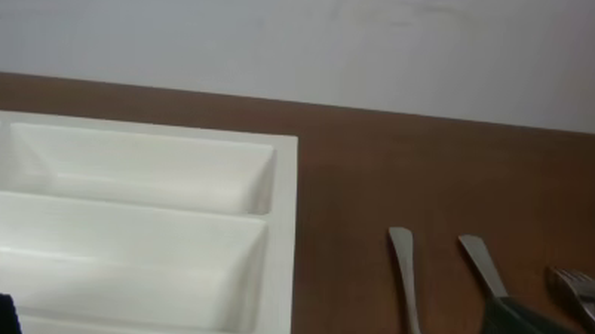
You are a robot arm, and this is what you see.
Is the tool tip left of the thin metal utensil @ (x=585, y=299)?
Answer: Yes
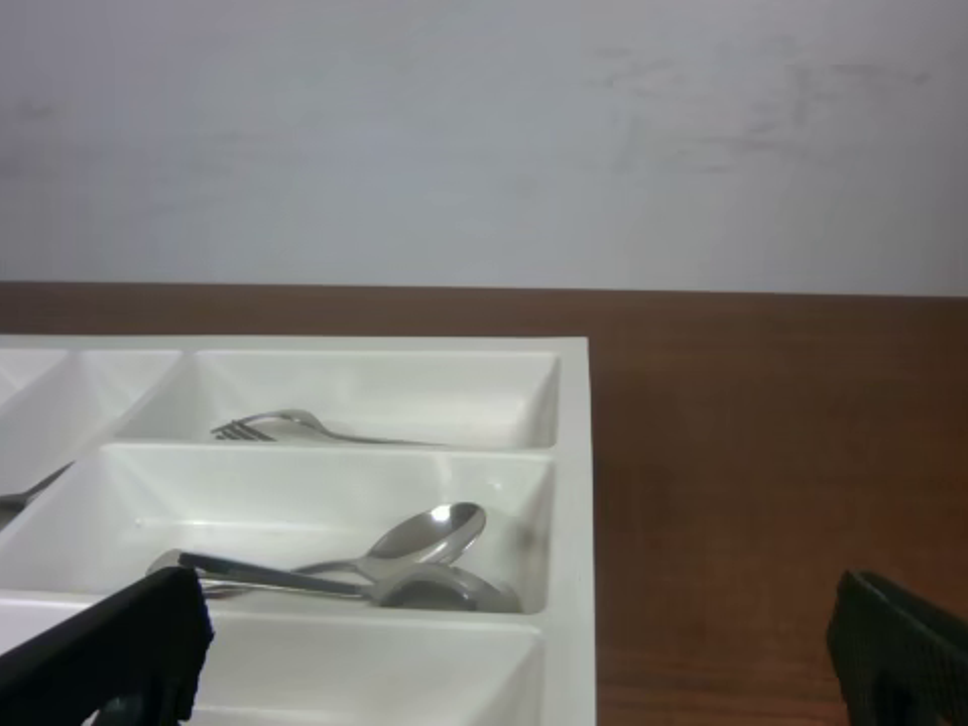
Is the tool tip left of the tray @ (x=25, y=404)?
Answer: No
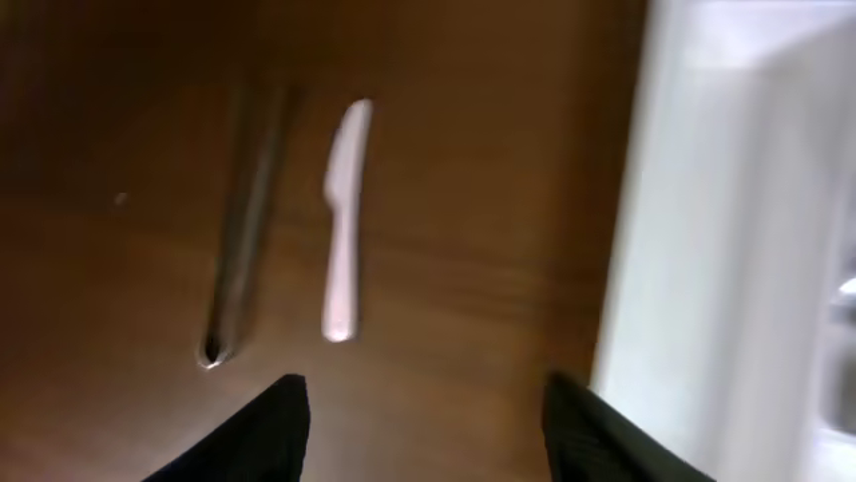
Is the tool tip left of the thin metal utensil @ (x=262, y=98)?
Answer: No
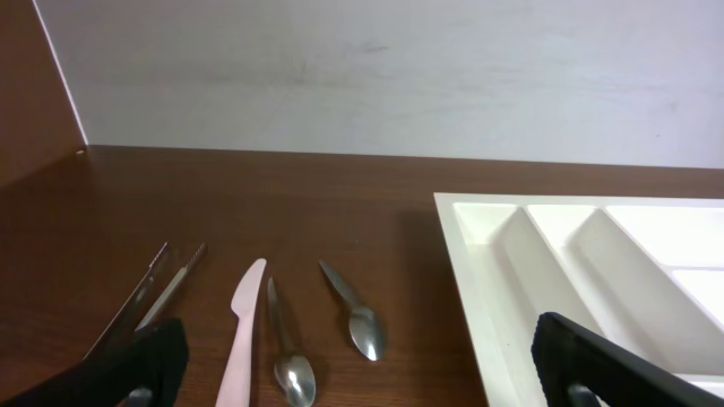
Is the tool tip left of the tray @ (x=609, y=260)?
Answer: Yes
